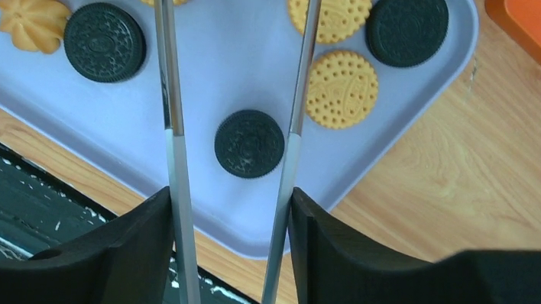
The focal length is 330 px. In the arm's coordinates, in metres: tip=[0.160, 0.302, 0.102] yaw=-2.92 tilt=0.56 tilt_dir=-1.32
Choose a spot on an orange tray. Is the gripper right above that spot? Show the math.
Orange tray: pixel (528, 3)
Going straight down, the gripper lands at: (238, 150)
Error right in the image ~ 0.173 m
Error up in the image ~ 0.090 m
Image right, in the arm's axes = (cos(yaw), sin(yaw)) = (cos(-2.92), sin(-2.92)) = (-0.976, -0.220)
Image up, in the arm's axes = (-sin(yaw), cos(yaw)) = (0.220, -0.976)
Move = error right * image right + error up * image up = 0.173 * (-0.976, -0.220) + 0.090 * (0.220, -0.976) = (-0.149, -0.126) m
Goal = tip + move = (0.160, 0.302) + (-0.149, -0.126) = (0.011, 0.176) m
Distance to move = sqrt((-0.149)**2 + (-0.126)**2) = 0.195 m
Lined up (within 0.02 m)? 0.195 >= 0.02, so no
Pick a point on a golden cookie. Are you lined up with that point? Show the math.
Golden cookie: pixel (344, 83)
Going straight down, the gripper lands at: (238, 150)
Error right in the image ~ 0.065 m
Error up in the image ~ 0.044 m
Image right, in the arm's axes = (cos(yaw), sin(yaw)) = (cos(-2.92), sin(-2.92)) = (-0.976, -0.220)
Image up, in the arm's axes = (-sin(yaw), cos(yaw)) = (0.220, -0.976)
Move = error right * image right + error up * image up = 0.065 * (-0.976, -0.220) + 0.044 * (0.220, -0.976) = (-0.054, -0.057) m
Goal = tip + move = (0.160, 0.302) + (-0.054, -0.057) = (0.106, 0.245) m
Distance to move = sqrt((-0.054)**2 + (-0.057)**2) = 0.079 m
Lined up (within 0.02 m)? 0.079 >= 0.02, so no
